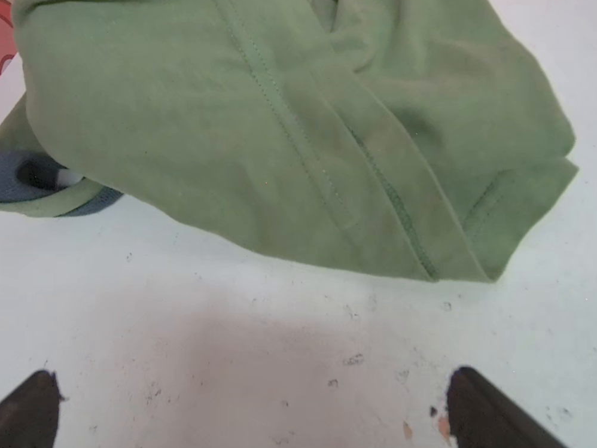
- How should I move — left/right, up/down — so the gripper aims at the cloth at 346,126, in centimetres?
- Right: 4.0 cm, up: 2.9 cm.
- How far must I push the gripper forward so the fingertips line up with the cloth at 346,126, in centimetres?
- 8.9 cm.
